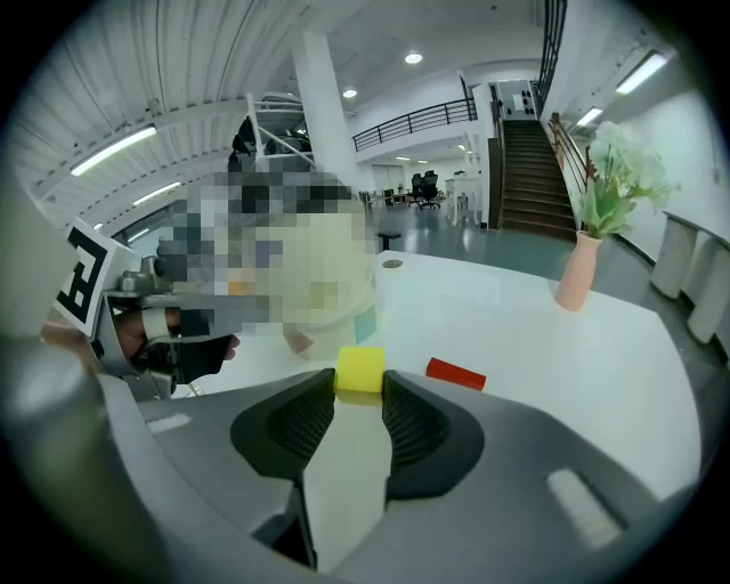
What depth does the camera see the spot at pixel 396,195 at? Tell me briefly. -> It's 5065 mm away.
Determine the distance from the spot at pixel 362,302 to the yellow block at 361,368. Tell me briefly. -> It comes to 110 mm.
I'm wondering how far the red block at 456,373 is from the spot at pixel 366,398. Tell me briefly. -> About 99 mm.
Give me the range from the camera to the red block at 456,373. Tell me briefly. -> Close to 147 mm.
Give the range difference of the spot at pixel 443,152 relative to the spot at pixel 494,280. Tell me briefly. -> Depth difference is 3928 mm.
